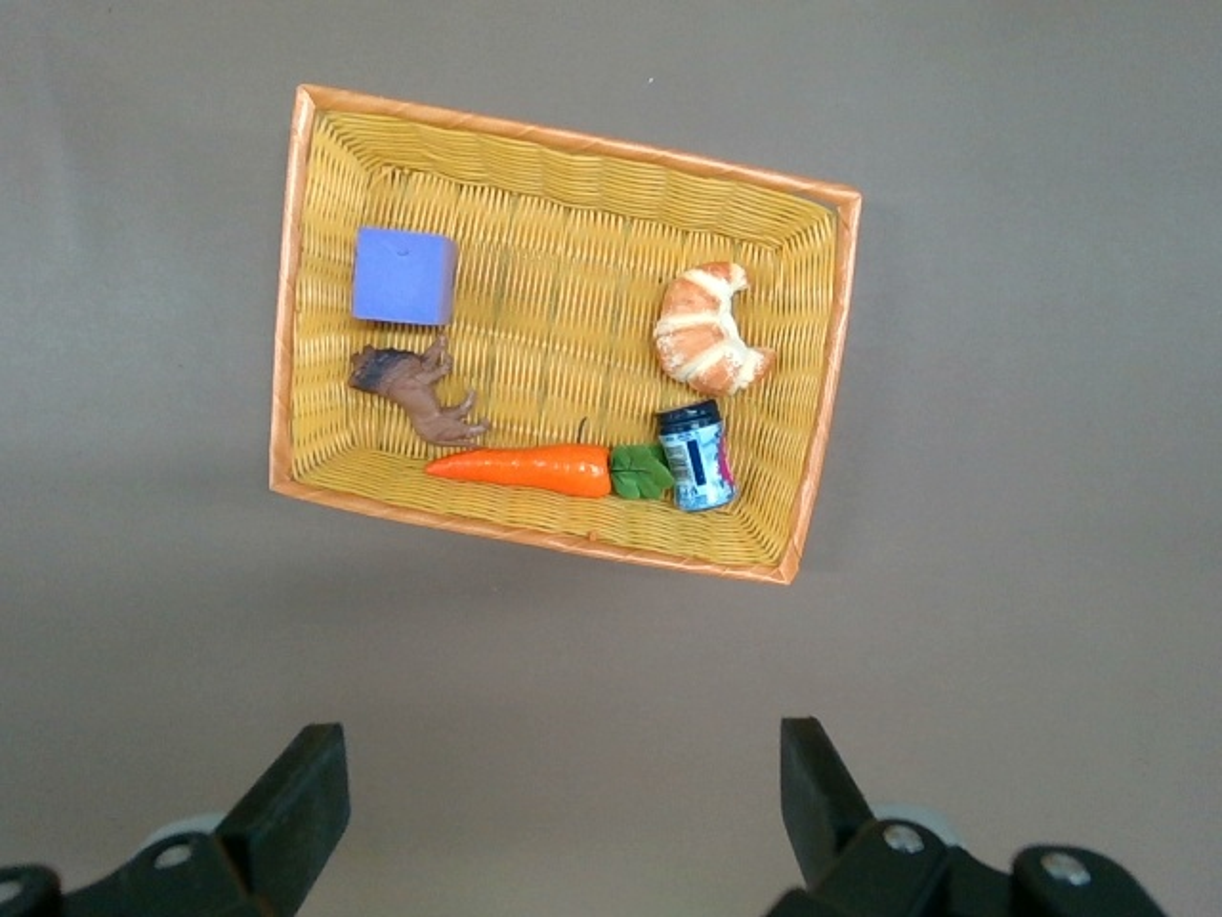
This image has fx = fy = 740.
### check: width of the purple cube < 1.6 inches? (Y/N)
N

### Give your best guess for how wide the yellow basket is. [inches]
15.3 inches

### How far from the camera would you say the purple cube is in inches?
19.8 inches

